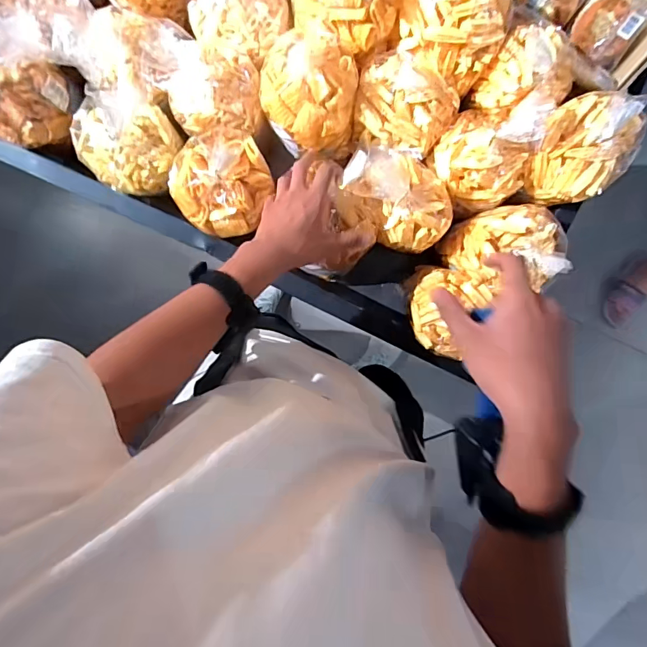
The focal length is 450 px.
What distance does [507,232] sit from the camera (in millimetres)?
585

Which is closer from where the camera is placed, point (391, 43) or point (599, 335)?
point (391, 43)

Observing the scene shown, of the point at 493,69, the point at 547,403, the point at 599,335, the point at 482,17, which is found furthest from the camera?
the point at 599,335

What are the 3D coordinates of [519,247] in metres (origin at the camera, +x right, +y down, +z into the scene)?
(0.256, -0.099, 0.586)

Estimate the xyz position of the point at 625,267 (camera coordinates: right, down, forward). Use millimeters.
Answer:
(957, -178, 1423)

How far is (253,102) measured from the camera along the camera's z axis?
0.592 metres

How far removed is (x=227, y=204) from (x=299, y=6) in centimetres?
26.4

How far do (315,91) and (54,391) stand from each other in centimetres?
45.0

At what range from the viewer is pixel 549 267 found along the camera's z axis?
52.2 centimetres

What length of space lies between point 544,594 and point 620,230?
1461 mm

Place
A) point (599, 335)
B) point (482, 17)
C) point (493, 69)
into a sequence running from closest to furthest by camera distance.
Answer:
point (482, 17) < point (493, 69) < point (599, 335)

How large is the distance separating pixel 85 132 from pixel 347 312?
42.9cm

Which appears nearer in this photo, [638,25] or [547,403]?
[547,403]

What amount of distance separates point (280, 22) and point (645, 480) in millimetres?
2003

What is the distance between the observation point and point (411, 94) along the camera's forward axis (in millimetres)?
551

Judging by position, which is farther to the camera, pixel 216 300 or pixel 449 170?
pixel 449 170

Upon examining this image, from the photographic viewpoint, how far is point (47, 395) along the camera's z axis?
0.258m

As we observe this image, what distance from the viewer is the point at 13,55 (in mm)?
556

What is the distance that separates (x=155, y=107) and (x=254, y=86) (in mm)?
133

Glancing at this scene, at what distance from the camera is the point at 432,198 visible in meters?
0.578

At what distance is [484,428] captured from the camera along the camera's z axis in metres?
0.378

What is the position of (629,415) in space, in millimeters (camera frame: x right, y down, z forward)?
(1150, 345, 1691)

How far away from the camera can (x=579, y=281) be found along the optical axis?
5.341 feet
